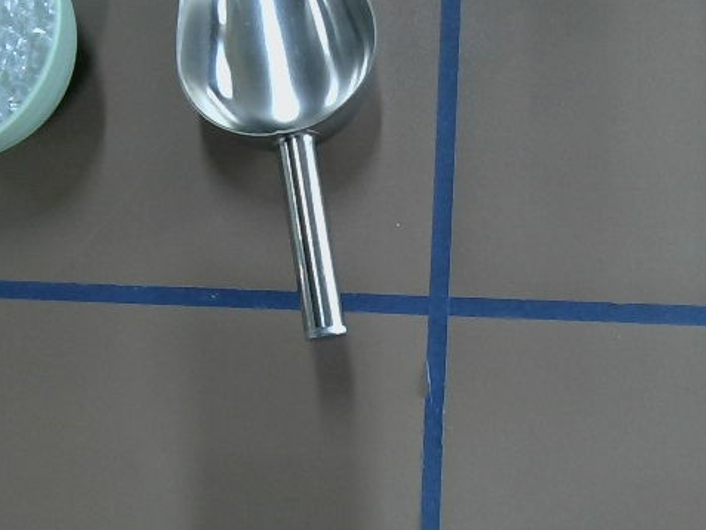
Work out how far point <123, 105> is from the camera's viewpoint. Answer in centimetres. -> 37.6 cm from the camera.
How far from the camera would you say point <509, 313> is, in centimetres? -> 34.7 cm, roughly.
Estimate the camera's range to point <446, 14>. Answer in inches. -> About 14.2 in.
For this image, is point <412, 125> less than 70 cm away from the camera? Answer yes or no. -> yes
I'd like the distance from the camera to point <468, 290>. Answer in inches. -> It's 13.8 in away.
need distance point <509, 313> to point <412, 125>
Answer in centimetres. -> It comes to 11.0 cm.
